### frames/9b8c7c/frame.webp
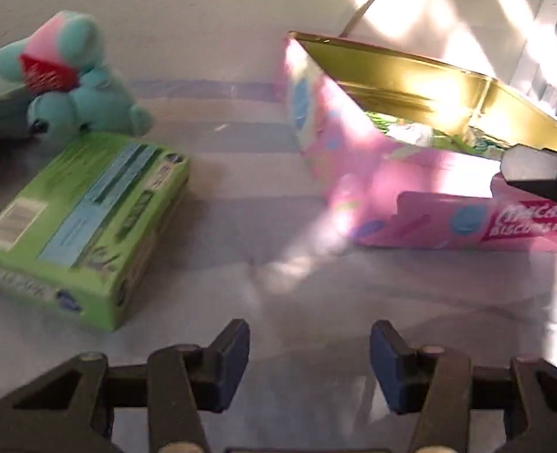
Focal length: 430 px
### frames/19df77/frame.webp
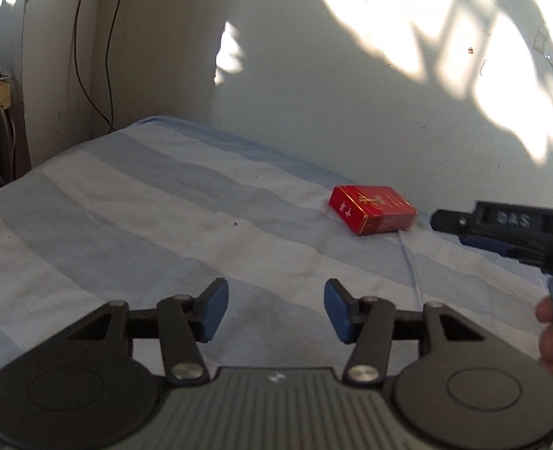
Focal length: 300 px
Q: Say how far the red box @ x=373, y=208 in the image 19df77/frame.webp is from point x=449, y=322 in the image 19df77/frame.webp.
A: 21.3 centimetres.
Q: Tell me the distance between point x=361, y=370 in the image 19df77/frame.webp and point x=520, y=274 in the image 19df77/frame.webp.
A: 42.9 centimetres.
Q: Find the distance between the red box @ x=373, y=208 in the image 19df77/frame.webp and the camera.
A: 28.5 centimetres.
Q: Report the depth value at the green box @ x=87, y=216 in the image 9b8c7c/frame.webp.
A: 19.4 centimetres.
